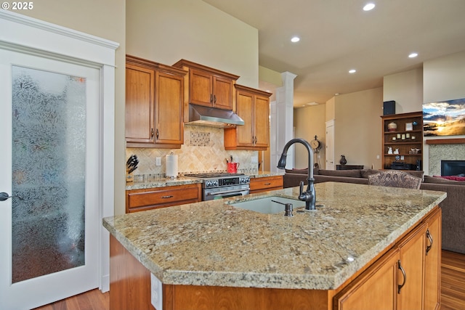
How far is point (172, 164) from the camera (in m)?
3.004
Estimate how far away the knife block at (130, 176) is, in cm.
274.0
